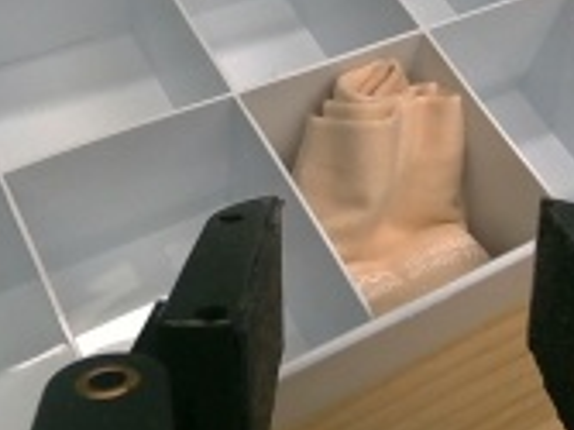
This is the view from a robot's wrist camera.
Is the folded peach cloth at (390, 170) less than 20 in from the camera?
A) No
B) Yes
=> B
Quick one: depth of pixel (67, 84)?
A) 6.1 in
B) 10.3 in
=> B
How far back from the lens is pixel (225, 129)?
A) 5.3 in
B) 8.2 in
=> B
